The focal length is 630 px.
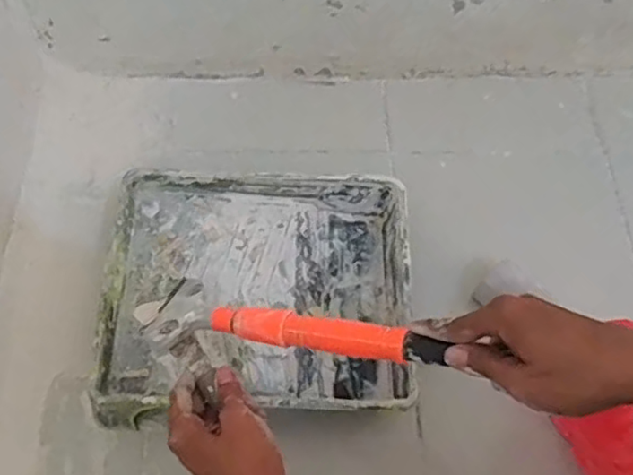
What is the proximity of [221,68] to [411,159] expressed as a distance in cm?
30.3

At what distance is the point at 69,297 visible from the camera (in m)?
0.755

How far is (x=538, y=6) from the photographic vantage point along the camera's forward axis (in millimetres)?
837

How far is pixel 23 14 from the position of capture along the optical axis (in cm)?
79.0

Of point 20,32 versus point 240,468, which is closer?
point 240,468

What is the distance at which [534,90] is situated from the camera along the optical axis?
0.918m

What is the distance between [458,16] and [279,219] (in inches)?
14.46

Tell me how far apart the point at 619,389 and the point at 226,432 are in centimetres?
28.0

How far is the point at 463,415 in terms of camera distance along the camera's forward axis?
27.16 inches

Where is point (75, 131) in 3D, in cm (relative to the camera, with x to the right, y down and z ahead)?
(-33.4, -14.7, 86.7)

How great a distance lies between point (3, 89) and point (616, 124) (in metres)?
0.837

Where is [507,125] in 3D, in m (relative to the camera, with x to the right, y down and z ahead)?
(0.271, -0.160, 0.888)

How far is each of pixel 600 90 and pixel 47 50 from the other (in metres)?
0.787

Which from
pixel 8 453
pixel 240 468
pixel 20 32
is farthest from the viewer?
pixel 20 32

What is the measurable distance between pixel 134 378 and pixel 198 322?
16.6 cm

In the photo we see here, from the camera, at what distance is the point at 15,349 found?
2.325 feet

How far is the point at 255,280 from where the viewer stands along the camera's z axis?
74.0cm

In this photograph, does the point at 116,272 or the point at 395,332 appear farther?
the point at 116,272

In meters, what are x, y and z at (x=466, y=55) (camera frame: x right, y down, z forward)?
(0.217, -0.263, 0.902)

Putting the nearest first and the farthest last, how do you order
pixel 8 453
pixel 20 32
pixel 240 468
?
pixel 240 468 < pixel 8 453 < pixel 20 32

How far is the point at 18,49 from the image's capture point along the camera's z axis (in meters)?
0.792

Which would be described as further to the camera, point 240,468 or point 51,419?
point 51,419

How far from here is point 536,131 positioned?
89.1cm
